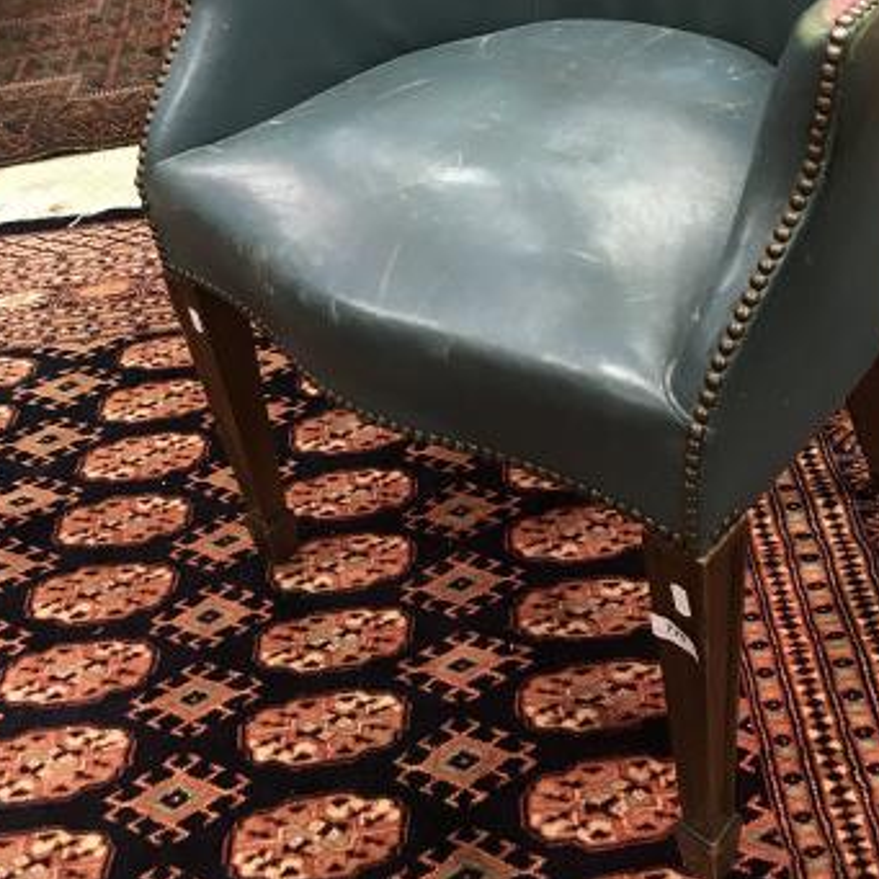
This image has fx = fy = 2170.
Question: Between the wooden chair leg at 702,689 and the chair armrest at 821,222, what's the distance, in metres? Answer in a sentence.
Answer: The distance of the wooden chair leg at 702,689 from the chair armrest at 821,222 is about 0.3 m.

